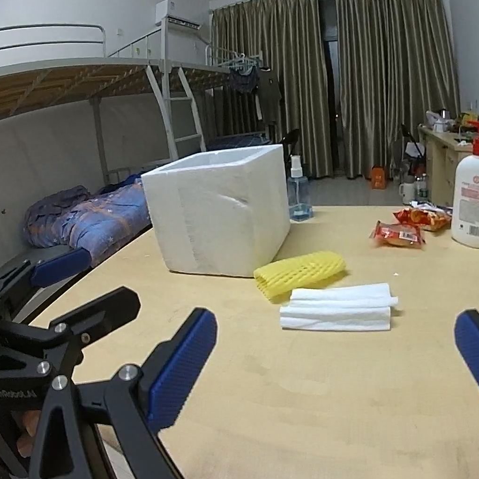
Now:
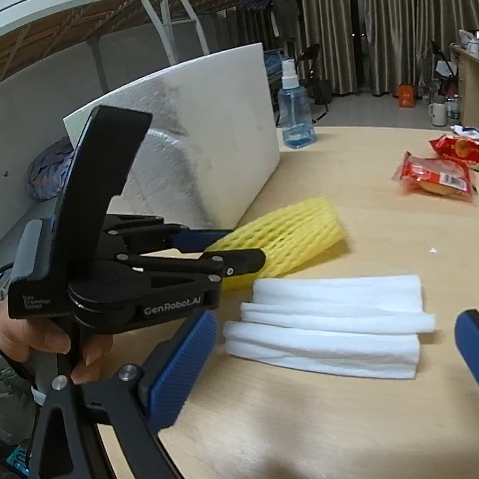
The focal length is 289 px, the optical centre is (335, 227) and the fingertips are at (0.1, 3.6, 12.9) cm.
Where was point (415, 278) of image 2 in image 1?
[386, 284]
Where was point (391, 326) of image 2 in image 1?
[375, 303]
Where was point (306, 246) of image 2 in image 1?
[323, 271]
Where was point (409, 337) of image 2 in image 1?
[384, 305]
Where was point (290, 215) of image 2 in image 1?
[309, 255]
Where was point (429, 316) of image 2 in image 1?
[394, 298]
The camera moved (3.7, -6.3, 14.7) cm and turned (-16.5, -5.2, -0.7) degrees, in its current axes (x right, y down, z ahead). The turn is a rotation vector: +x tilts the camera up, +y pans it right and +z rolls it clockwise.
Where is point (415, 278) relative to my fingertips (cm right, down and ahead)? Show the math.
In image 1: (386, 284)
Lens distortion: small
Without the rotation = (386, 284) rotated by (16.5, 5.2, 0.7) degrees = (413, 201)
Parallax in y = 201 - 278 = -77 px
Pixels from centre = 201 - 227 = -26 px
Depth = (focal length * move down - pixels from centre * move ahead) / parallax = (289 * (-6.3) - (-26) * 14.7) / (-77) = (-1820.7 - (-382.2)) / (-77) = -1438.5 / (-77) = 18.7 cm
Right of the camera ~ 5.4 cm
Down from the camera ~ 3.4 cm
Offset = (right, down, depth) - fingertips = (5.4, 3.4, 18.7) - (0.1, 3.6, 12.9) = (5.3, -0.2, 5.8) cm
If I closed now, would that point be between the fingertips? no
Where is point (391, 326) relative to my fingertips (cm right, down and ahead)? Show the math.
In image 1: (375, 303)
Lens distortion: small
Without the rotation = (375, 303) rotated by (16.5, 5.2, 0.7) degrees = (400, 219)
Parallax in y = 219 - 326 = -107 px
Pixels from centre = 219 - 227 = -8 px
Depth = (focal length * move down - pixels from centre * move ahead) / parallax = (289 * (-6.3) - (-8) * 14.7) / (-107) = (-1820.7 - (-117.6)) / (-107) = -1703.1 / (-107) = 15.9 cm
Right of the camera ~ 3.3 cm
Down from the camera ~ 5.8 cm
Offset = (right, down, depth) - fingertips = (3.3, 5.8, 15.9) - (0.1, 3.6, 12.9) = (3.2, 2.2, 3.0) cm
If I closed now, would that point be between the fingertips? no
